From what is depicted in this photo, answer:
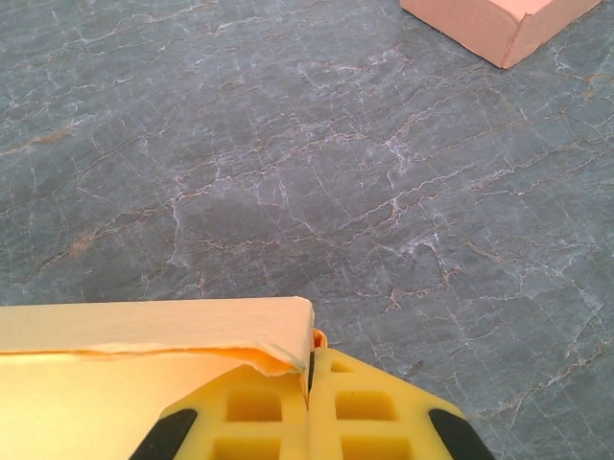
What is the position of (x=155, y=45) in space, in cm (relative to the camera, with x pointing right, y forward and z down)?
(-13.0, 31.1, -15.2)

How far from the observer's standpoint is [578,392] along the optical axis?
0.177m

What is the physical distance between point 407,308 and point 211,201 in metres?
0.135

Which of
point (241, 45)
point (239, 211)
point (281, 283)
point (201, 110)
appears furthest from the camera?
point (241, 45)

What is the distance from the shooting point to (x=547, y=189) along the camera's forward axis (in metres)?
0.226

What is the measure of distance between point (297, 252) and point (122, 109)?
0.181 m

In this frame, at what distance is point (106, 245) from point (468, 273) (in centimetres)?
21.6

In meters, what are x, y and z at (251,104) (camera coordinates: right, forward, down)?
(-0.043, 0.274, -0.089)

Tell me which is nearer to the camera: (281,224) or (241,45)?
(281,224)

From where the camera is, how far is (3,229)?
242 millimetres

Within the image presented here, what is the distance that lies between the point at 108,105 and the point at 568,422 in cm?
34.8

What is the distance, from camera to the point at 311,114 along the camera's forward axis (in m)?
0.265

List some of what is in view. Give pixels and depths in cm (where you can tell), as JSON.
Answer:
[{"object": "pink box", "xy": [499, 23], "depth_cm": 24.6}, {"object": "paper box", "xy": [145, 331]}]

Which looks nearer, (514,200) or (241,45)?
(514,200)

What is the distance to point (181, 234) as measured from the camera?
23.1 cm

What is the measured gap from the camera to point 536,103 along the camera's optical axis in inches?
10.04

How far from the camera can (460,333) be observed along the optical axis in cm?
19.3

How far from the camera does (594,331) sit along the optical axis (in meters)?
0.189
